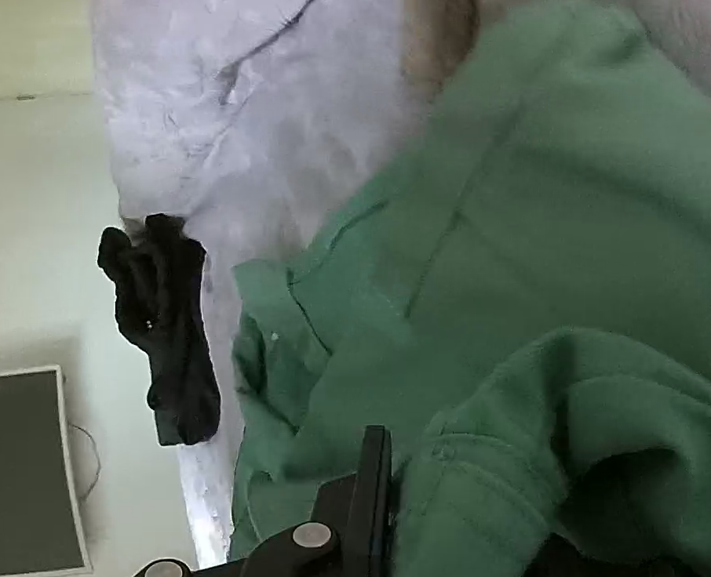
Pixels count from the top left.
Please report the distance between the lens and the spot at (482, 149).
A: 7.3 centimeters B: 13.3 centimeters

B

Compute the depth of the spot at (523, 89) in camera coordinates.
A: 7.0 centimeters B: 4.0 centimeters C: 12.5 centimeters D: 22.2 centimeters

C

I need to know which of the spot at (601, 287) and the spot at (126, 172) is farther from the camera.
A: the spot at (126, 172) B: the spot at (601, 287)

A

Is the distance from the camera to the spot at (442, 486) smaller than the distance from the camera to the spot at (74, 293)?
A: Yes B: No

A

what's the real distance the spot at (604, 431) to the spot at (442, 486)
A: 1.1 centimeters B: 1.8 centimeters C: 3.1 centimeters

C

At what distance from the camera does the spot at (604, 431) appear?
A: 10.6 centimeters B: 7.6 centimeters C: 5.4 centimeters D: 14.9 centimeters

B

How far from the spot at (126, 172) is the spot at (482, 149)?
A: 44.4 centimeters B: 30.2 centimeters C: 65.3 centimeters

A

